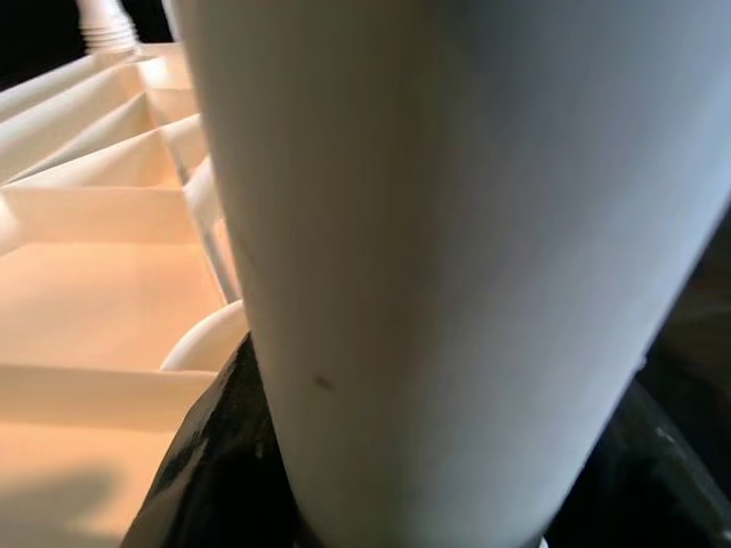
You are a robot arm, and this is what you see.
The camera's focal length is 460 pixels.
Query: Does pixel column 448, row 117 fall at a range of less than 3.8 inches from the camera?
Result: Yes.
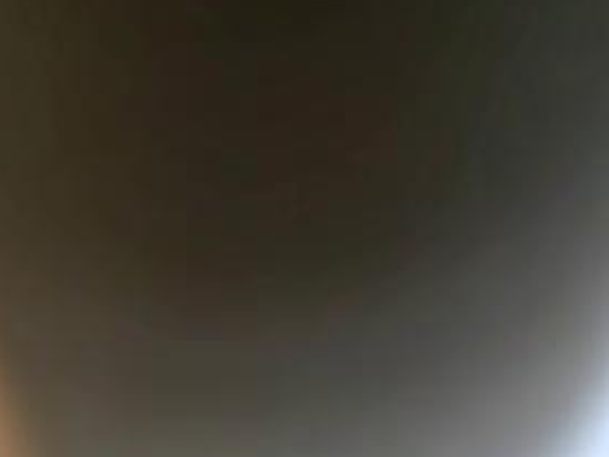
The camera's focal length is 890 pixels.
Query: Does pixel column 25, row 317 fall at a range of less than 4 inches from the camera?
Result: Yes.
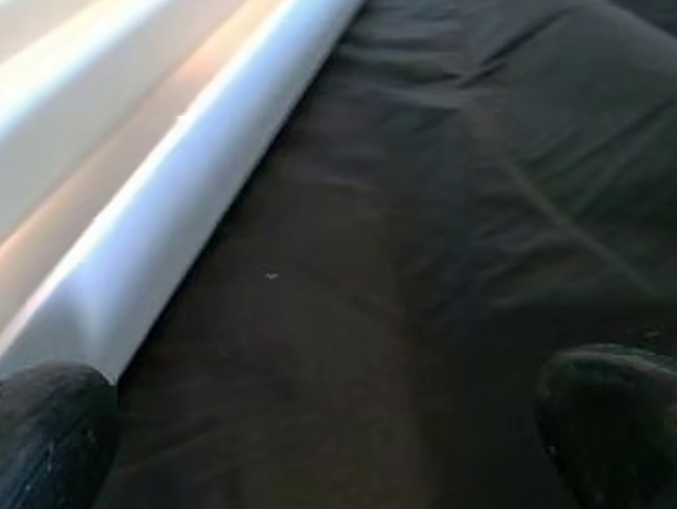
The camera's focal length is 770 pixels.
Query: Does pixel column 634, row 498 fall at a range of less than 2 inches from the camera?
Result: No.
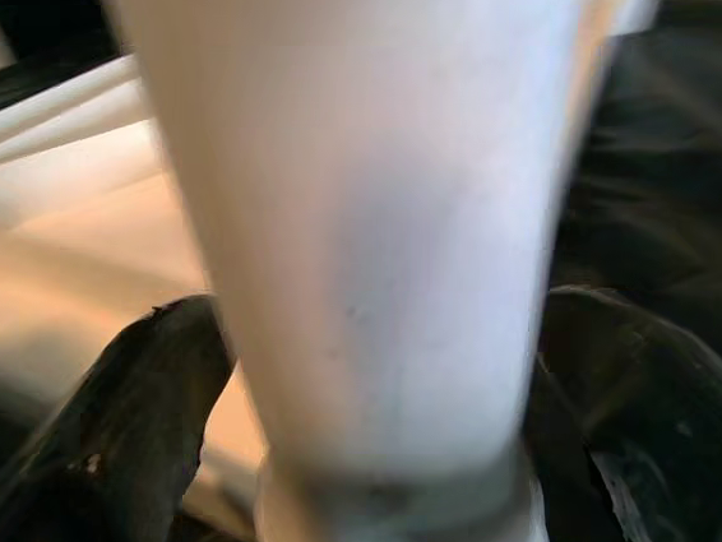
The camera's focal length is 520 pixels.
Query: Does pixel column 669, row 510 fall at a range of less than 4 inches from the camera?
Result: Yes.
